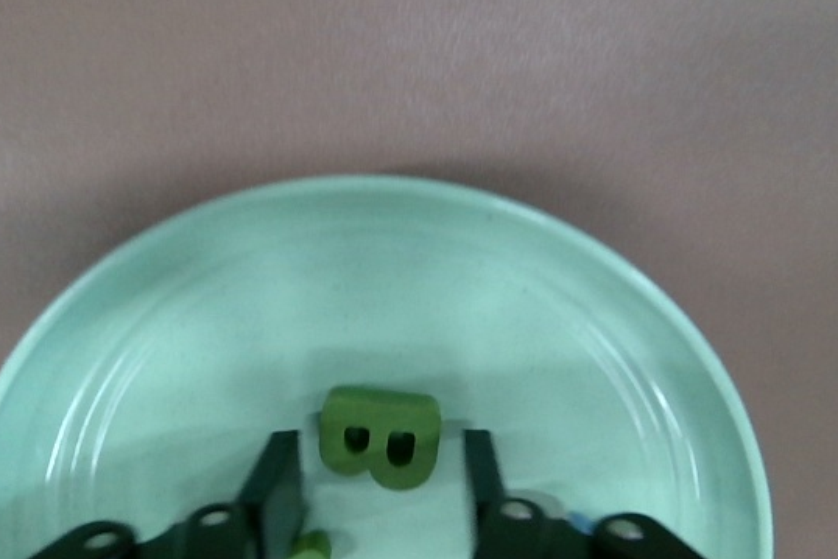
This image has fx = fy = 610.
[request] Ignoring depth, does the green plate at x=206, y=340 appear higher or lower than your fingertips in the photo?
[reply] higher
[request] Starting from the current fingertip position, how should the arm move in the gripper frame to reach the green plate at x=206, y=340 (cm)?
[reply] left: 4.6 cm, up: 3.4 cm, back: 0.1 cm
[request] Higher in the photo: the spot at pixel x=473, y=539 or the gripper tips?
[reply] the gripper tips
